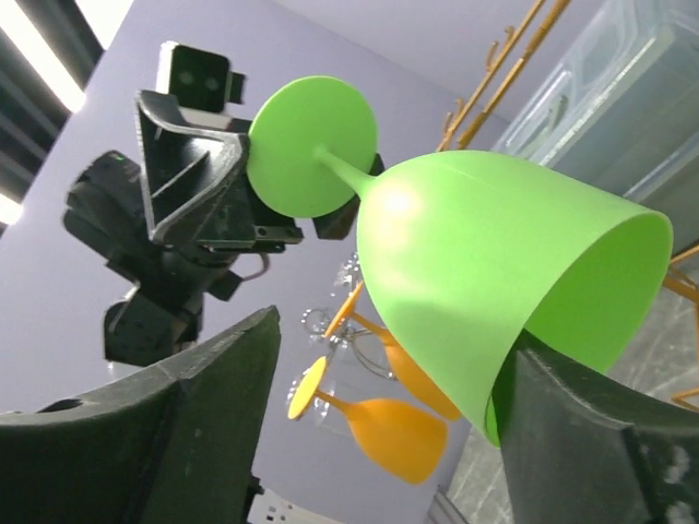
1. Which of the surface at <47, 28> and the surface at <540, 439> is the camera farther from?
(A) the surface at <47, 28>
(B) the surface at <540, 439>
(A)
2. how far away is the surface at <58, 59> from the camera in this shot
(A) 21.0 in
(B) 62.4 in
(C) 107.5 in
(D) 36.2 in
(C)
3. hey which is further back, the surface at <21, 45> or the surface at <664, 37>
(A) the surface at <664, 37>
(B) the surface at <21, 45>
(B)
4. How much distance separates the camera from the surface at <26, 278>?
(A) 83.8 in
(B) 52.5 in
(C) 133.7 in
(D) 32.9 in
(D)
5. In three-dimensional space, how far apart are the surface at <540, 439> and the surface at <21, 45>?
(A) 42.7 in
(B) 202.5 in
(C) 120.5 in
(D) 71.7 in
(C)
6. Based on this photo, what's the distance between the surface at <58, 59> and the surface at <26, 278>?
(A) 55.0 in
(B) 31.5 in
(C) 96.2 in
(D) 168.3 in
(C)
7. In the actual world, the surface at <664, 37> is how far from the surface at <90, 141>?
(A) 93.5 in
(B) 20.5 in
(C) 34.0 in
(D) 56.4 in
(C)
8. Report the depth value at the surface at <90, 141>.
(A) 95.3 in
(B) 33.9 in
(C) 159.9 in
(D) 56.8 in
(B)
